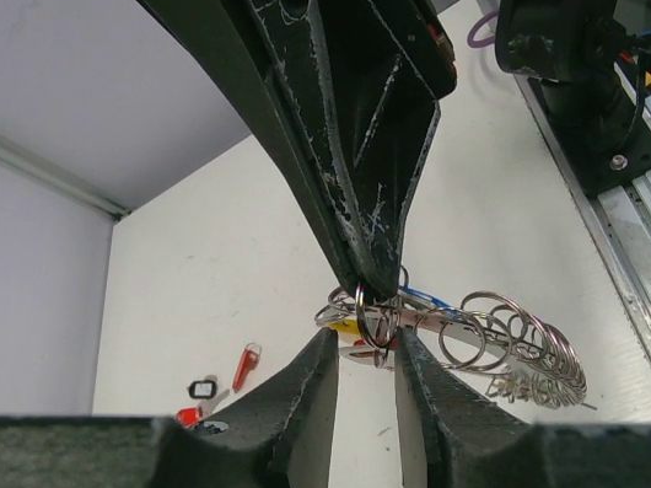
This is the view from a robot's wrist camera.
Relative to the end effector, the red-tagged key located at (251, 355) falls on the left.
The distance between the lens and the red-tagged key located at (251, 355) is 570 millimeters.
